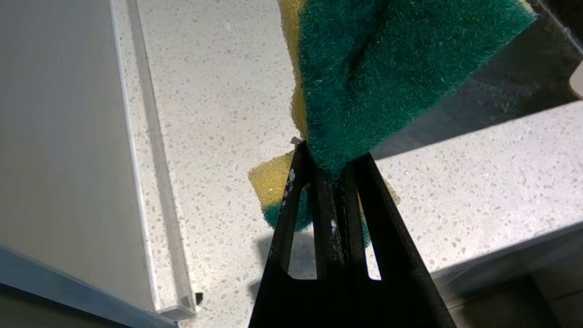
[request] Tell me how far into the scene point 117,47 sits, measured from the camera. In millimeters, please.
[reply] About 361 mm.
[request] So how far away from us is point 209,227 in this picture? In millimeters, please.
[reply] About 335 mm.
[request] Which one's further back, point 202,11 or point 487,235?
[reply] Point 202,11.
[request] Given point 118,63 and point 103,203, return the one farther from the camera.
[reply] Point 118,63.
